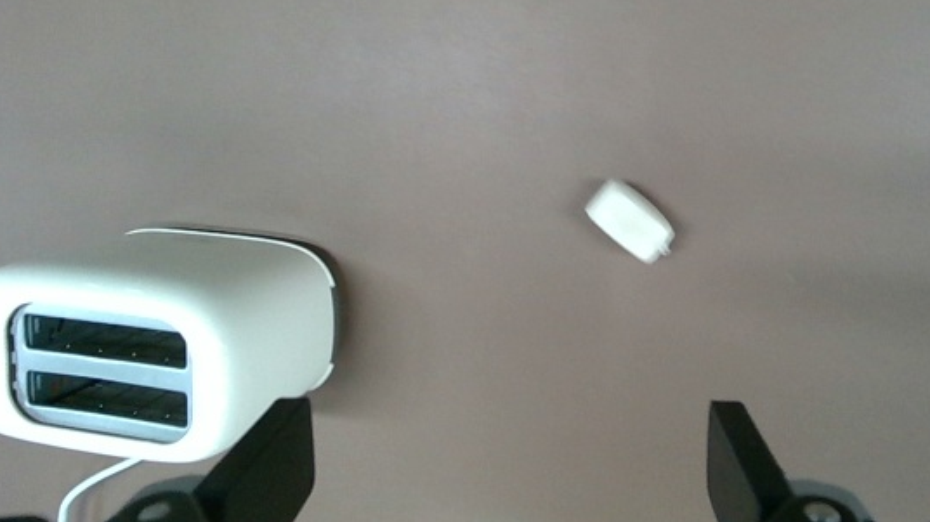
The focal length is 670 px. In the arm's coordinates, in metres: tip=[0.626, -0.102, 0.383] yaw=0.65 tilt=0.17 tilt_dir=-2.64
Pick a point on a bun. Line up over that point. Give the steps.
Bun: pixel (627, 219)
Going straight down, the gripper lands at: (619, 237)
Error right in the picture ~ 0.007 m
Error up in the picture ~ 0.014 m
Picture right, in the arm's axes = (cos(yaw), sin(yaw)) = (cos(0.65), sin(0.65)) = (0.796, 0.605)
Picture up, in the arm's axes = (-sin(yaw), cos(yaw)) = (-0.605, 0.796)
Move = error right * picture right + error up * picture up = 0.007 * (0.796, 0.605) + 0.014 * (-0.605, 0.796) = (-0.003, 0.015) m
Goal = tip + move = (0.626, -0.102) + (-0.003, 0.015) = (0.623, -0.087) m
Distance to move = sqrt((-0.003)**2 + 0.015**2) = 0.015 m
Already lined up (within 0.02 m)? 0.015 < 0.02, so yes
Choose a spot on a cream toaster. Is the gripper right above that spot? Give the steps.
Cream toaster: pixel (165, 345)
Going straight down, the gripper lands at: (619, 237)
Error right in the picture ~ -0.312 m
Error up in the picture ~ -0.064 m
Picture right, in the arm's axes = (cos(yaw), sin(yaw)) = (cos(0.65), sin(0.65)) = (0.796, 0.605)
Picture up, in the arm's axes = (-sin(yaw), cos(yaw)) = (-0.605, 0.796)
Move = error right * picture right + error up * picture up = -0.312 * (0.796, 0.605) + (-0.064) * (-0.605, 0.796) = (-0.210, -0.240) m
Goal = tip + move = (0.626, -0.102) + (-0.210, -0.240) = (0.416, -0.342) m
Distance to move = sqrt((-0.210)**2 + (-0.240)**2) = 0.319 m
Lined up (within 0.02 m)? 0.319 >= 0.02, so no
